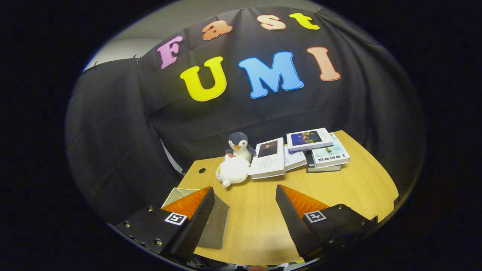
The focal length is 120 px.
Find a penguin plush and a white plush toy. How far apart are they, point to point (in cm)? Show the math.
Penguin plush: pixel (241, 149), depth ≈ 65.1 cm
White plush toy: pixel (231, 171), depth ≈ 55.5 cm
Gap across the image ≈ 11.8 cm
Depth gap = 65.1 − 55.5 = 9.6 cm
Straight-line distance = √(gap across the image² + depth gap²) = √(11.8² + 9.6²) = 15.2 cm
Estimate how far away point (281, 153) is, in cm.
57.2
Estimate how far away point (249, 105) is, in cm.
77.4
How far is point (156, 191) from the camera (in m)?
0.75
